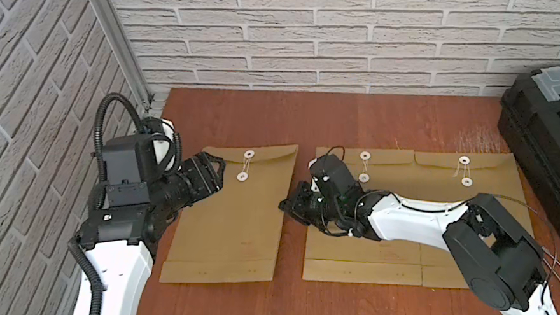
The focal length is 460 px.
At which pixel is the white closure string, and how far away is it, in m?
(463, 161), 1.096 m
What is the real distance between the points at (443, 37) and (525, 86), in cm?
23.4
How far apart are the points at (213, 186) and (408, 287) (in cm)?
44.1
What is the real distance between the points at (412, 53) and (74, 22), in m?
0.77
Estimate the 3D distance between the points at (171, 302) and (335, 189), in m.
0.41
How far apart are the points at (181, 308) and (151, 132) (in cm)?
38.2
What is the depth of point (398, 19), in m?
1.10
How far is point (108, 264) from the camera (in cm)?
49.8
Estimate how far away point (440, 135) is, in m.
1.16
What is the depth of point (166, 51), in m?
1.17
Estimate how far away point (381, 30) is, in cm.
110.9
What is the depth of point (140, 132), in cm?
66.8
